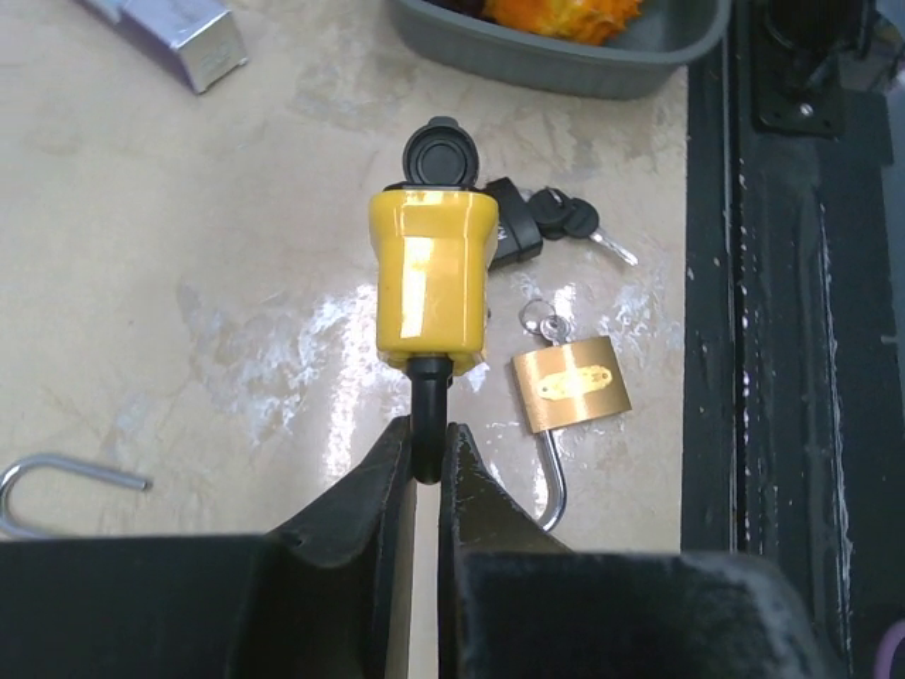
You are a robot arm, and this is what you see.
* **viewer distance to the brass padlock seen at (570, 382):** 34.2cm
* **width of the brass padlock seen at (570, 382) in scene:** 6.5cm
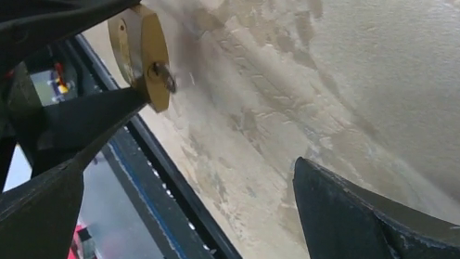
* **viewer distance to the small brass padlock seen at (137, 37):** 20.6cm
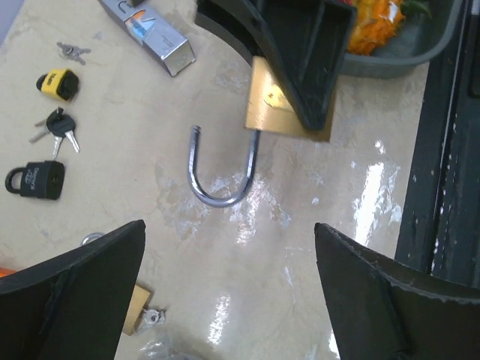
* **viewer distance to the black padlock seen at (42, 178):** 41.0cm
